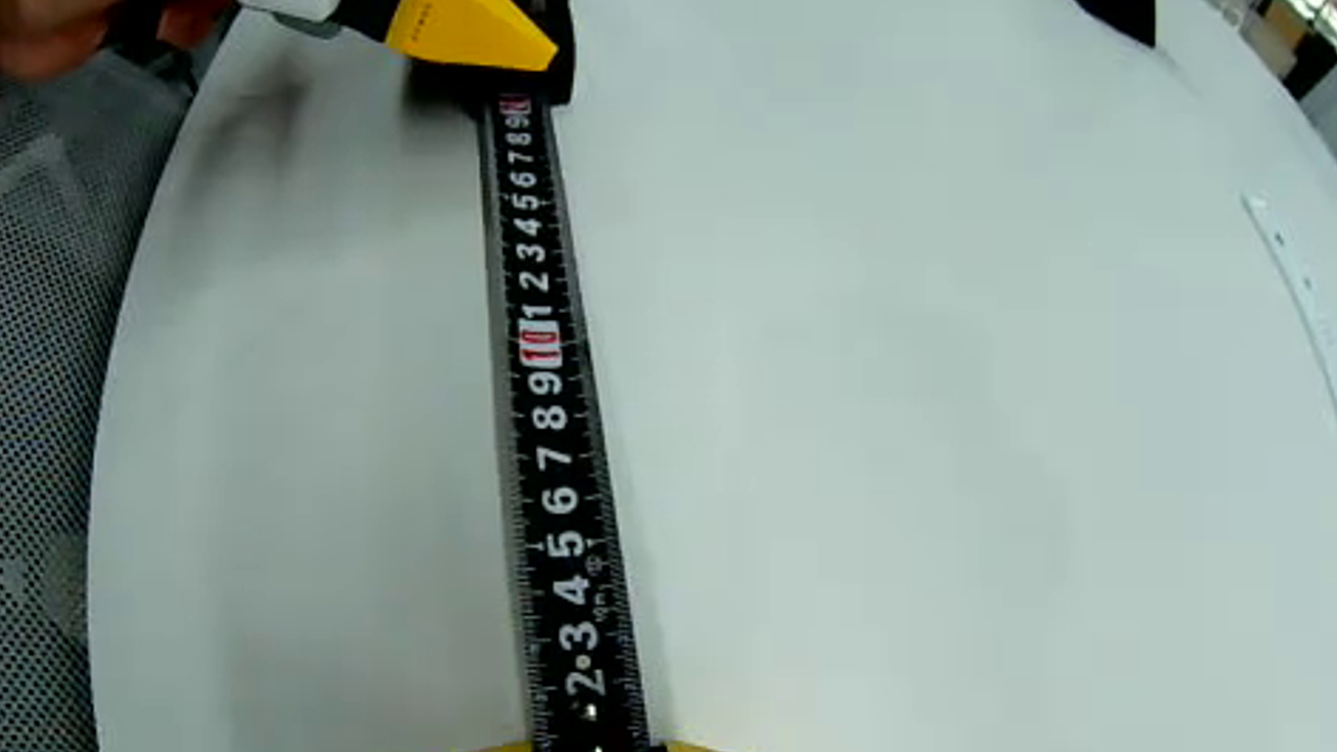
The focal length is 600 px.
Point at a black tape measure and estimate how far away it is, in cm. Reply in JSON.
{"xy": [589, 730], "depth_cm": 10.5}
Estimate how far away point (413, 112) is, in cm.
19.5
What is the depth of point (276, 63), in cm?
22.5
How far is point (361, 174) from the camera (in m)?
0.19
